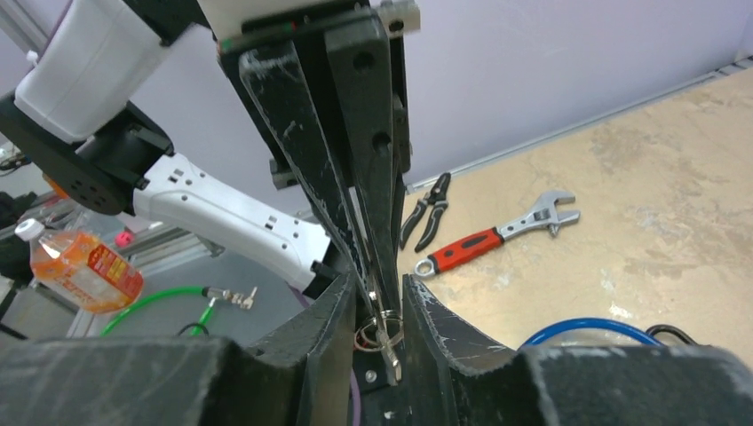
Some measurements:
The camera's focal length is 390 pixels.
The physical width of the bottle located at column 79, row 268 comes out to 106 millimeters.
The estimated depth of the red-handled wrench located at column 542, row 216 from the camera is 547 millimeters.
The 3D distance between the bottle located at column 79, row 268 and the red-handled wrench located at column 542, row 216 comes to 716 millimeters.
